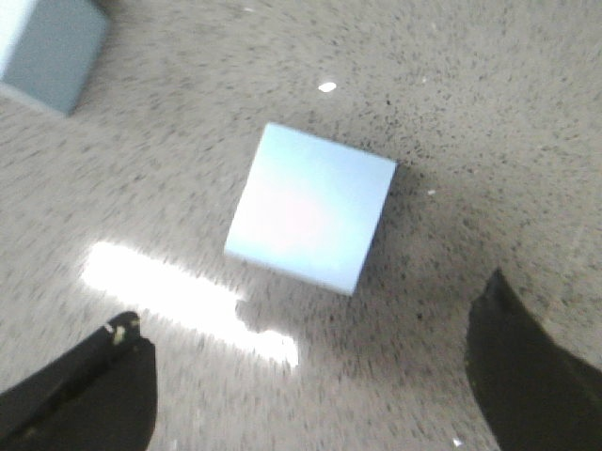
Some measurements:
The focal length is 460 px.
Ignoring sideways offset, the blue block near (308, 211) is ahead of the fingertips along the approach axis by 8cm.
